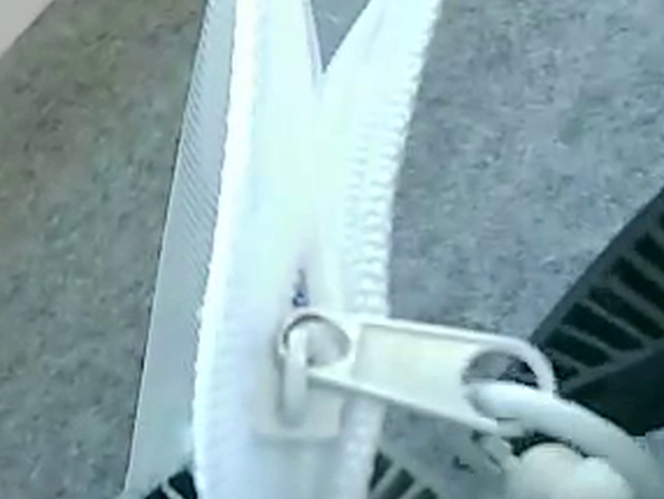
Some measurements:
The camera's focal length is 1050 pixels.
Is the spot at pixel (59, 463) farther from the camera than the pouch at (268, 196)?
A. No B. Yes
B
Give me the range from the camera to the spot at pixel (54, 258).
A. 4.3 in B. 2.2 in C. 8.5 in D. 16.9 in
D
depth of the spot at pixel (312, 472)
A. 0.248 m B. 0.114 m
B
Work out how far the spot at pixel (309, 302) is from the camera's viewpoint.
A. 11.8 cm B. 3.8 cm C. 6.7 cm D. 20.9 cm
A
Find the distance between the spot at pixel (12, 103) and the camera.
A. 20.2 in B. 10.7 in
A
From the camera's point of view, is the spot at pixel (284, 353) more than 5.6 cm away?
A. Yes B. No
A
